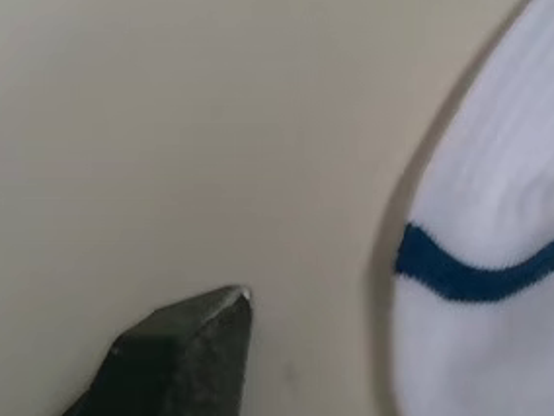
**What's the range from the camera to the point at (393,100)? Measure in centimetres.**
I'd estimate 12.3 centimetres.

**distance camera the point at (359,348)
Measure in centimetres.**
10.1 centimetres.

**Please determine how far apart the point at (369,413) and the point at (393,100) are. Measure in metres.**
About 0.050 metres apart.

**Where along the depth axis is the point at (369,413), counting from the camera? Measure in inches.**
It's roughly 3.8 inches from the lens.

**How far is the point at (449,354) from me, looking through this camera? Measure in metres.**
Looks like 0.098 metres.

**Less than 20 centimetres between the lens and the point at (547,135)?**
yes

